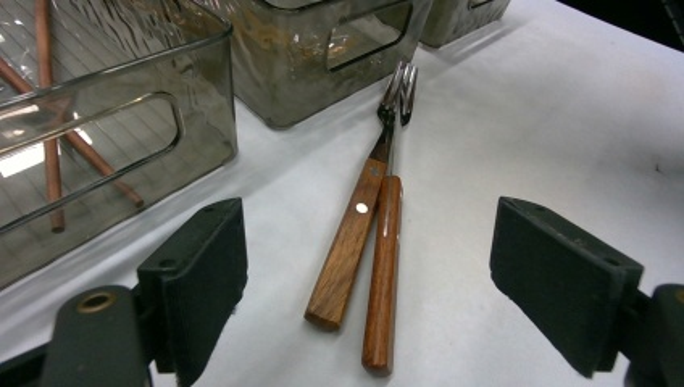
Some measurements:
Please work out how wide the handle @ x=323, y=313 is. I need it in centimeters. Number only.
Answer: 1.4
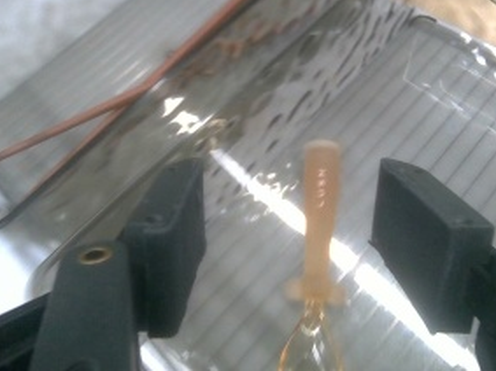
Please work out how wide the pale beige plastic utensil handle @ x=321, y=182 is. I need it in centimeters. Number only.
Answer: 1.5
